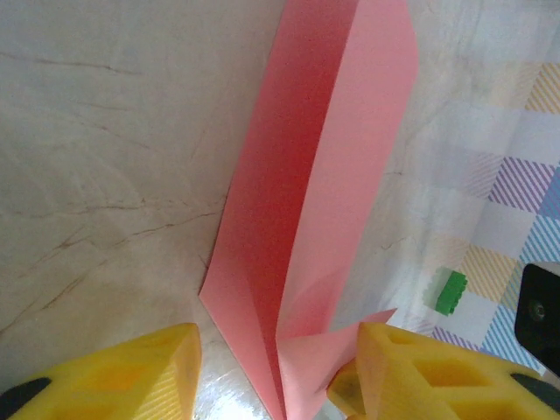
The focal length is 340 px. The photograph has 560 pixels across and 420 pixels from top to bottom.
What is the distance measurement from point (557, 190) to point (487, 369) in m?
0.684

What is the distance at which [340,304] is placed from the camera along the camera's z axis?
7.48 inches

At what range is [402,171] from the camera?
7.71 inches

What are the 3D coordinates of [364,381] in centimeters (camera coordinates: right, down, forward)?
(2.3, 4.4, 8.8)

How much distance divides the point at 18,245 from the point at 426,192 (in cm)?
24.9

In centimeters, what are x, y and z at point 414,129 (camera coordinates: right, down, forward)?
(7.7, -4.5, 18.8)

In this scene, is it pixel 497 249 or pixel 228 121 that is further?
pixel 497 249

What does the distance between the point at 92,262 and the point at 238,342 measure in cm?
5.6

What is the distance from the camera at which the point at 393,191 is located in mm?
195

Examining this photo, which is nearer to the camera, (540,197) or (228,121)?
(228,121)

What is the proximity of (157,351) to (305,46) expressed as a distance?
3.14 inches

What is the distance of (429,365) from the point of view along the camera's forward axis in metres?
0.070

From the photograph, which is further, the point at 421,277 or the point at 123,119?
the point at 421,277

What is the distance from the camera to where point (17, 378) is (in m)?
0.065

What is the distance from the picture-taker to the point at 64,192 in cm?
6.0

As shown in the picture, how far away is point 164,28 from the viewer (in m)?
0.064

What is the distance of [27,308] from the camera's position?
0.062m

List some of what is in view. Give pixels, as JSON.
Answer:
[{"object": "paper", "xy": [297, 219]}]
